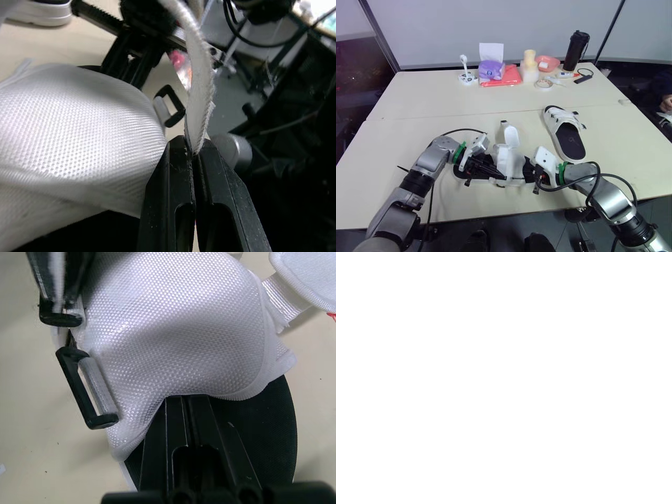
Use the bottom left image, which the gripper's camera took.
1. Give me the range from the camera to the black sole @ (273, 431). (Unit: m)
0.095 m, roughly.
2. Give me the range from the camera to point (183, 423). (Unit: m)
0.066 m, roughly.
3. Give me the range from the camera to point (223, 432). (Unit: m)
0.067 m, roughly.
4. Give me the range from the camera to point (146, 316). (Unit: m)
0.077 m, roughly.
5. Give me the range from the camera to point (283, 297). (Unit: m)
0.091 m, roughly.
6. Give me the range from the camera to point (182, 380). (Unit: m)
0.076 m, roughly.
